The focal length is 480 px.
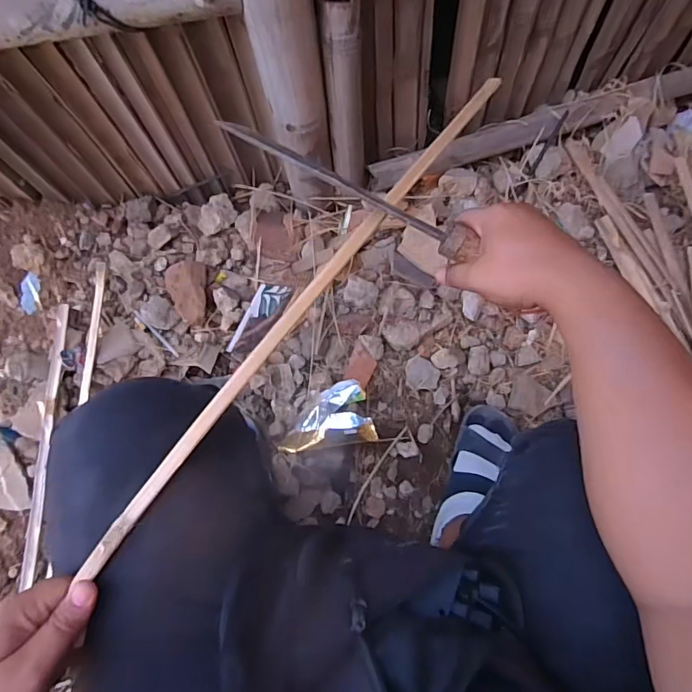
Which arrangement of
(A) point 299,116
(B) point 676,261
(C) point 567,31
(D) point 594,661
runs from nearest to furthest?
(D) point 594,661 < (A) point 299,116 < (C) point 567,31 < (B) point 676,261

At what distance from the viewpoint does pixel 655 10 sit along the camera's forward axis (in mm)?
689

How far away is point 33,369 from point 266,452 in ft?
1.23

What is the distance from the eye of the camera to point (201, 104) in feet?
2.17

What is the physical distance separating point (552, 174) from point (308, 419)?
56.8cm

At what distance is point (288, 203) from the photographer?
803mm

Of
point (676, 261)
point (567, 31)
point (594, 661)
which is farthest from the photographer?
point (676, 261)

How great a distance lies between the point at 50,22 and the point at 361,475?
26.26 inches

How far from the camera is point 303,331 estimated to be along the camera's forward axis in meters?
0.79

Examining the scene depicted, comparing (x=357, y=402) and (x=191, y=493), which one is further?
(x=357, y=402)

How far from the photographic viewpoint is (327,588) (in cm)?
32.4

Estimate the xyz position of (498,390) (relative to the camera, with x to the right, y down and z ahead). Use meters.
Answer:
(0.247, 0.072, 0.785)

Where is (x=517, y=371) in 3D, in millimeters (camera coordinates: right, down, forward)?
(279, 41, 786)

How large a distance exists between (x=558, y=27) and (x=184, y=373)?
0.75 m

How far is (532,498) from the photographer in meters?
0.40

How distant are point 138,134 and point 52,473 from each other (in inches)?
19.99

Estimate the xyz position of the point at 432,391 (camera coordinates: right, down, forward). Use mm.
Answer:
(140, 73, 782)

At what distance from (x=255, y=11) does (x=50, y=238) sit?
19.30 inches

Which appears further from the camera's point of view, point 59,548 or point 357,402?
point 357,402

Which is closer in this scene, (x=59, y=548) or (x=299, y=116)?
(x=59, y=548)

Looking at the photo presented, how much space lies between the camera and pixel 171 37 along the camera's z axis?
1.838ft

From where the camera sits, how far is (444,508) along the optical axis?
69.4cm

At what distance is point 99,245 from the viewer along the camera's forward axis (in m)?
0.78
